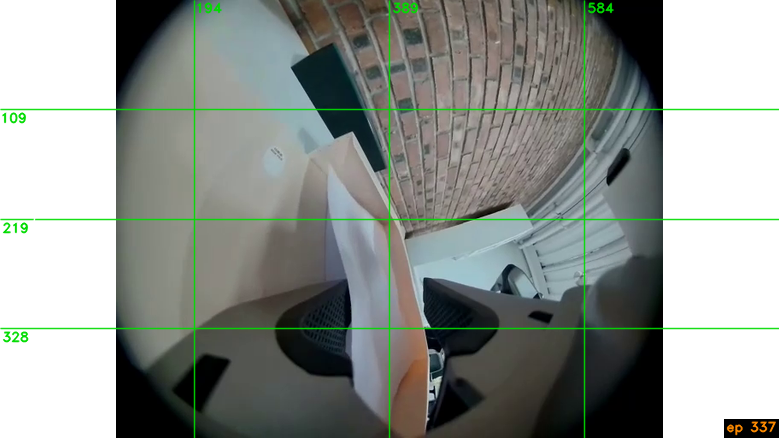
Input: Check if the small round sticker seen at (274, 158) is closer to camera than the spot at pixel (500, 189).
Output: Yes
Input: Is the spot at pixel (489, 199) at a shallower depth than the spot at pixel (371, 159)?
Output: No
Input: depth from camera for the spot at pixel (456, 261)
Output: 1907 mm
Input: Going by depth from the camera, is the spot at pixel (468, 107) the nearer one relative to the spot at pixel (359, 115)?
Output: No
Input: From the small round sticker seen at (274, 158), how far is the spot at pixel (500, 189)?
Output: 1196 mm
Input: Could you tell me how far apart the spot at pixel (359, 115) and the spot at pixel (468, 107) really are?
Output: 391 mm
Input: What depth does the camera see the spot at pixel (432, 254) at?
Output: 1041 mm
